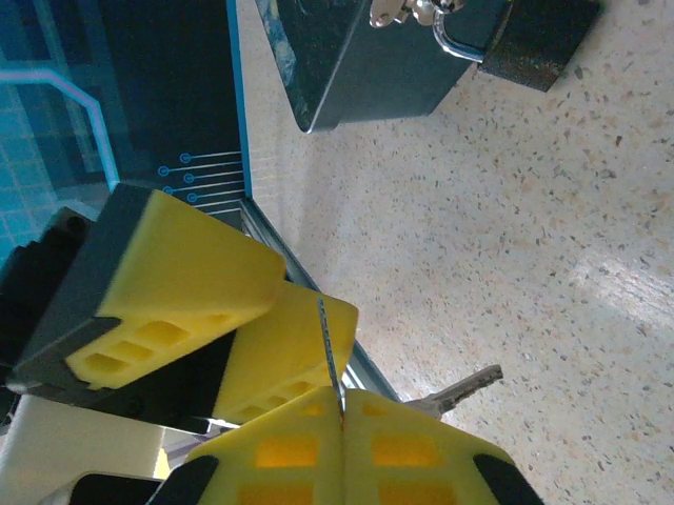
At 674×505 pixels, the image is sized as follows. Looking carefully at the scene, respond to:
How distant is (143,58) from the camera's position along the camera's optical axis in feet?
2.017

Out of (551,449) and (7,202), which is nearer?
(551,449)

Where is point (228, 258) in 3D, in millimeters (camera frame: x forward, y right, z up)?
(98, -26, 0)

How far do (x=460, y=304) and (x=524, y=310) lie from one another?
0.048 meters

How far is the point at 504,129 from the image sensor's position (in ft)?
0.607

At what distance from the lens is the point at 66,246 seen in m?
0.142

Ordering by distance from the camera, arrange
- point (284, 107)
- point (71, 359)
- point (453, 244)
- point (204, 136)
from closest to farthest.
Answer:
point (71, 359) → point (453, 244) → point (284, 107) → point (204, 136)

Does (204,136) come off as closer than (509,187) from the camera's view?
No

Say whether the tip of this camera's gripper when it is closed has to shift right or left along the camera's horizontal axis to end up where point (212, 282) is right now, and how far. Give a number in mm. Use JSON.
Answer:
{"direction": "left", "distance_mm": 30}

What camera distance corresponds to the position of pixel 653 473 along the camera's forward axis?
0.508ft

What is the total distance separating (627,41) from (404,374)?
0.253m

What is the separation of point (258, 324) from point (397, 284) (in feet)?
0.556

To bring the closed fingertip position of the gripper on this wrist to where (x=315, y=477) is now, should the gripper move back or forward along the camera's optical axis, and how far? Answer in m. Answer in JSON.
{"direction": "back", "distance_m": 0.035}

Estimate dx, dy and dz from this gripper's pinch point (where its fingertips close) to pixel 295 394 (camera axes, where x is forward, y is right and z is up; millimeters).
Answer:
(43, -16, -11)

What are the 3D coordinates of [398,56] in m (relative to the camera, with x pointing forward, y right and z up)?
(0.170, 0.025, 0.083)

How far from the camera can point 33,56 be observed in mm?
559

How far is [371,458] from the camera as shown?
0.063 meters

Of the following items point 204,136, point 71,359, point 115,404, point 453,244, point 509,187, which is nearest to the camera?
point 71,359

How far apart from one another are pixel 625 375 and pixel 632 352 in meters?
0.011

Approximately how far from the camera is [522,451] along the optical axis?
0.714 feet

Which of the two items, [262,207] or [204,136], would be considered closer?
[262,207]

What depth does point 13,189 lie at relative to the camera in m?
0.623

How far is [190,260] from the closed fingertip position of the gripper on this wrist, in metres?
0.049

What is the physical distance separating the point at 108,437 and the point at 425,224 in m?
0.195

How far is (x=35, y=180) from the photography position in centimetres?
62.9

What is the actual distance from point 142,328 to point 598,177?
159 mm

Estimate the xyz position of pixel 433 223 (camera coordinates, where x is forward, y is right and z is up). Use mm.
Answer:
(249, 57, 20)
